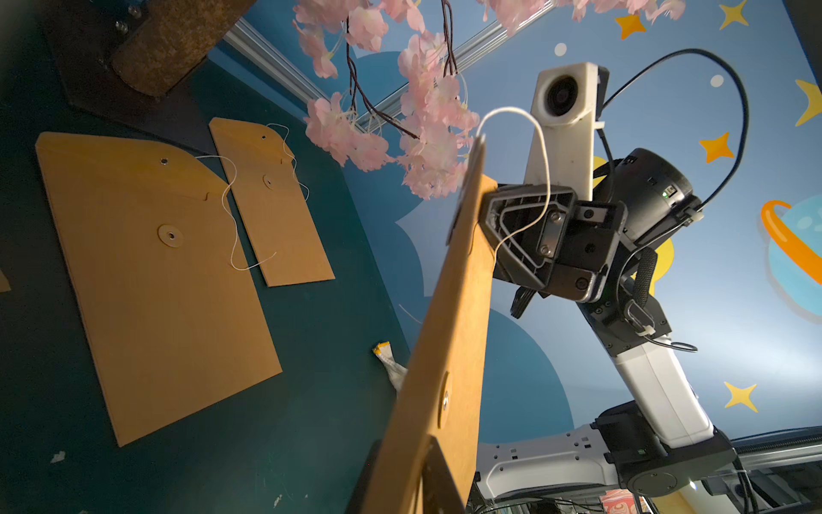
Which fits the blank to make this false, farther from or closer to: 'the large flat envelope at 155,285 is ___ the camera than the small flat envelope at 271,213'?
Farther from

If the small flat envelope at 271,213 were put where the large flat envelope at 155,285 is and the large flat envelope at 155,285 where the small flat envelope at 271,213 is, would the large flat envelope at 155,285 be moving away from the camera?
Yes

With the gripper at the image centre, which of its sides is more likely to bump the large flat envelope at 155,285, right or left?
Left

